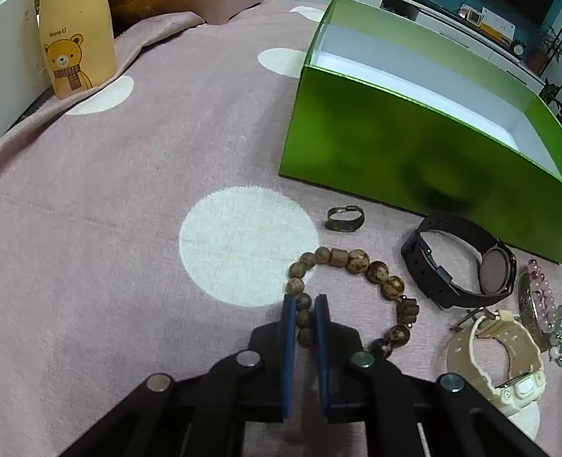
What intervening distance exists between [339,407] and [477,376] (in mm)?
83

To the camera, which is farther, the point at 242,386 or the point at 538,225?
the point at 538,225

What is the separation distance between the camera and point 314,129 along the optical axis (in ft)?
0.45

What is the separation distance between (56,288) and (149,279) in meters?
0.05

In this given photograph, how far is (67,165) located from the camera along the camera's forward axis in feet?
0.49

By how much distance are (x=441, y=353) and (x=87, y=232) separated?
199 millimetres

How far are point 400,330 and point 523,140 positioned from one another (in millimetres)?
312

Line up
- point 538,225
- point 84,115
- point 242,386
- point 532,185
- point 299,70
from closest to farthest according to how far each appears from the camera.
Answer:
point 242,386 → point 532,185 → point 538,225 → point 84,115 → point 299,70

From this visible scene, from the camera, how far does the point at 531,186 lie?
124 mm

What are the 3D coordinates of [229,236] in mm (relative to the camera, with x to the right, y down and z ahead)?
(-26, 4, 145)

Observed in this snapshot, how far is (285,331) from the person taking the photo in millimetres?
89

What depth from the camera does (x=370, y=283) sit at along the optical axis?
143mm

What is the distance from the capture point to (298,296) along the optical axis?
0.425ft

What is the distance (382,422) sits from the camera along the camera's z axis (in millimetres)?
48

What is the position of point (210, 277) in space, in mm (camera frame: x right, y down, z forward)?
(-33, 23, 132)

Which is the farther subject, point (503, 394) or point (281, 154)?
point (281, 154)

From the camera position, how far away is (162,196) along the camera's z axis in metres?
0.15

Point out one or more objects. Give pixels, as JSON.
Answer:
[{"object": "yellow bear-printed pouch", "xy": [74, 24]}, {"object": "wooden bead bracelet", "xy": [353, 290]}]
